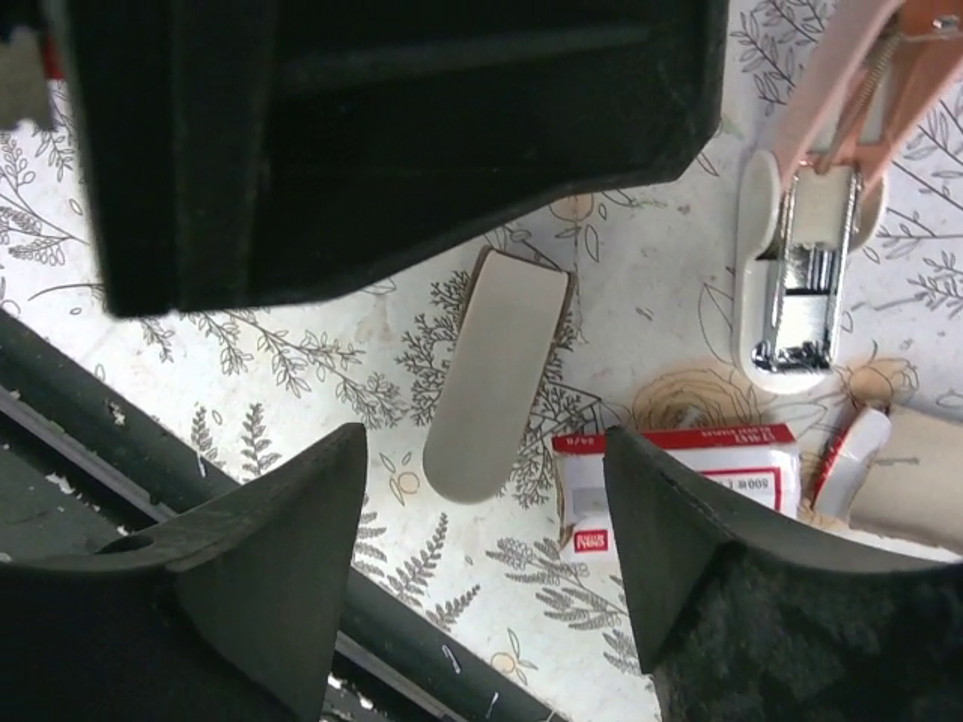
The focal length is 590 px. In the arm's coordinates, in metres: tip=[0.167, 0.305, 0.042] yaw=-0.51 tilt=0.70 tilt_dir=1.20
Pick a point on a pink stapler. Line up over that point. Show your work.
Pink stapler: at (884, 60)
Spot straight below the gripper: (498, 405)
Error right in the image: about 0.079 m
Error up in the image: about 0.082 m
Image right, in the arm's axes = (cos(yaw), sin(yaw)) = (cos(-0.51), sin(-0.51)) = (0.873, -0.488)
Image up, in the arm's axes = (-sin(yaw), cos(yaw)) = (0.488, 0.873)
Move = error right * image right + error up * image up = 0.079 * (0.873, -0.488) + 0.082 * (0.488, 0.873) = (0.109, 0.033) m
Goal = tip + move = (0.167, 0.305) + (0.109, 0.033) = (0.276, 0.338) m
Distance to move = sqrt(0.109^2 + 0.033^2) = 0.114 m
Lined up already (within 0.02 m)? 0.114 >= 0.02, so no
